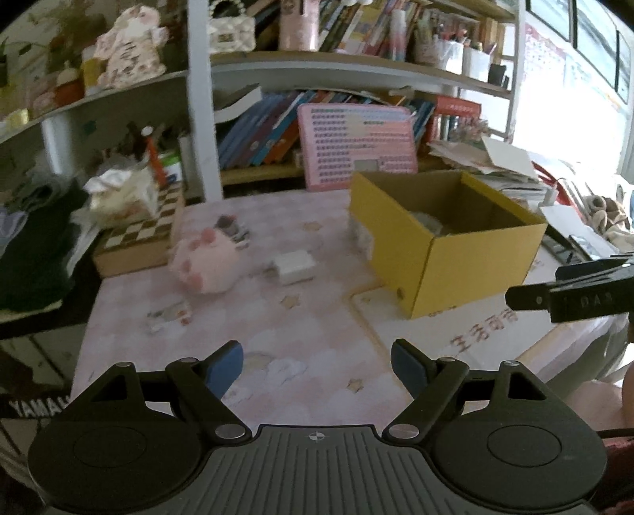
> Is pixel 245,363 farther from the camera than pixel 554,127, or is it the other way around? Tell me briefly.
pixel 554,127
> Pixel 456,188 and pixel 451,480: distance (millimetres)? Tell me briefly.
565 millimeters or so.
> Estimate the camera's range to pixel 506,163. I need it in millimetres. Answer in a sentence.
I'd say 637 millimeters.
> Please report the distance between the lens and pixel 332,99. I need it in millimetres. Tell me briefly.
657 millimeters.
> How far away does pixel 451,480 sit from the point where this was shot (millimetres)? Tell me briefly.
Roughly 42 millimeters.
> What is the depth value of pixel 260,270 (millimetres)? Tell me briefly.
Looks like 428 millimeters.
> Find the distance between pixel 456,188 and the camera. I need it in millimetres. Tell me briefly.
Close to 511 millimeters.
